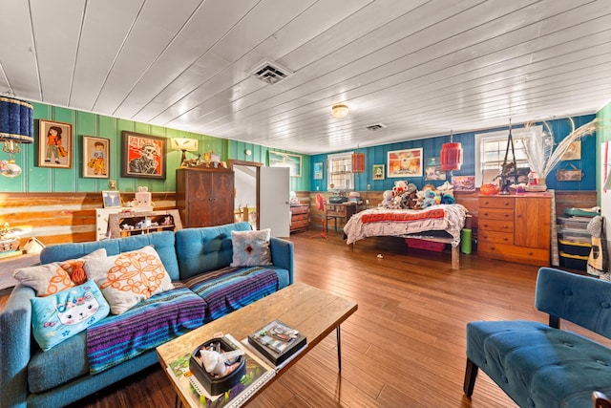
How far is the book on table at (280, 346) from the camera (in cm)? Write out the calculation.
Opposite edges: (247, 338), (307, 343)
Real size ~ 29.9 cm
Size in the image = sqrt((307 - 247)**2 + (343 - 338)**2) = 60 px
Focal length ~ 230 px
Depth = focal length * real size / size in the image = 230 * 29.9 / 60 = 114.6 cm
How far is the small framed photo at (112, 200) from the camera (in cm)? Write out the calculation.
Opposite edges: (102, 199), (121, 199)
Real size ~ 29.3 cm
Size in the image = 121 - 102 = 19 px
Depth = focal length * real size / size in the image = 230 * 29.3 / 19 = 354.7 cm
